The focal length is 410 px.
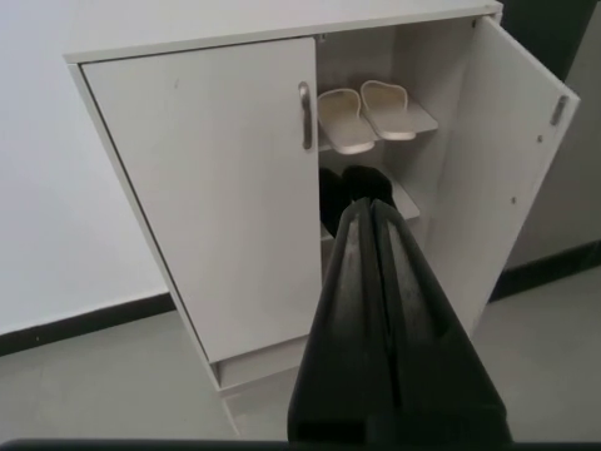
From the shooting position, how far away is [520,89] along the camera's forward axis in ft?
1.605

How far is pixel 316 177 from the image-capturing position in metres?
0.568

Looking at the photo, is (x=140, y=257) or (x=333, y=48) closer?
(x=333, y=48)

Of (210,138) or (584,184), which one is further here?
(584,184)

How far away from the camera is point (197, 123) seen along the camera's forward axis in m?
0.468

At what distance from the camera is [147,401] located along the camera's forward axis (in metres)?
0.915

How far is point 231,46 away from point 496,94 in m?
0.348

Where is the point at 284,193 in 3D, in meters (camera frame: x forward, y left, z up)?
(0.571, 0.021, 0.044)

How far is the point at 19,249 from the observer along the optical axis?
2.767 feet

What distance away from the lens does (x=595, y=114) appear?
67.3 centimetres

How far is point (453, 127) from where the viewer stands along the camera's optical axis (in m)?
0.641

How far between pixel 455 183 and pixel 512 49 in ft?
0.816

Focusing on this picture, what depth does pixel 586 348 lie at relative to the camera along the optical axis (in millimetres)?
954

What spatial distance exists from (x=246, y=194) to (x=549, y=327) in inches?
34.87

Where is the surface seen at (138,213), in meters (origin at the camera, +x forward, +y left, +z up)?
(0.520, 0.196, 0.014)

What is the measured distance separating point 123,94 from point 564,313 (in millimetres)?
1113

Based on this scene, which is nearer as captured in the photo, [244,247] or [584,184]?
[244,247]

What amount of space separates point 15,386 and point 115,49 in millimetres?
885

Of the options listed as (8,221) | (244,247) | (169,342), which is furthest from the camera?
(169,342)

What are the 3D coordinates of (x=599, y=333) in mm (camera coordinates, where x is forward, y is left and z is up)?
(980, -765, -278)

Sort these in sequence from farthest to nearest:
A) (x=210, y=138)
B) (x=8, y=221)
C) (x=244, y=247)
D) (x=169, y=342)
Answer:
(x=169, y=342) > (x=8, y=221) > (x=244, y=247) > (x=210, y=138)

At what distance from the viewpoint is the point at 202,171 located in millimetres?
510

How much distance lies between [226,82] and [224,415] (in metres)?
0.717
